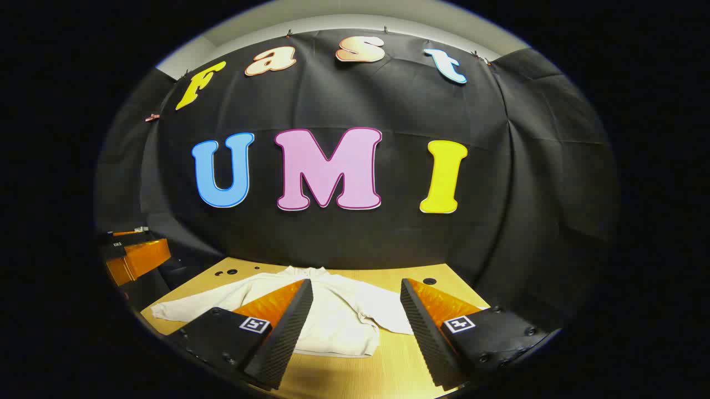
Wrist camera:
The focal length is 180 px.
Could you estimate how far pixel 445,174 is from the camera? 60.2 centimetres.
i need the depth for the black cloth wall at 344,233 65.1 centimetres.
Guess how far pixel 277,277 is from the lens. 59.7 centimetres.
